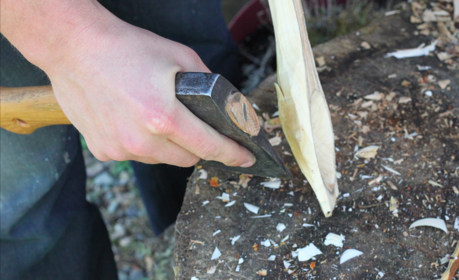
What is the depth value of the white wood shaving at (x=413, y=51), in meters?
Roughly 0.573 m.
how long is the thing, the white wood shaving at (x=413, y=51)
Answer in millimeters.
Roughly 66 mm.
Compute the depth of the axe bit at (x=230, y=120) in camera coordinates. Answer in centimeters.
Roughly 35.5 cm.
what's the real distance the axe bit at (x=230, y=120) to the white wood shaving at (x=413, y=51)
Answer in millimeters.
Roughly 337 mm.
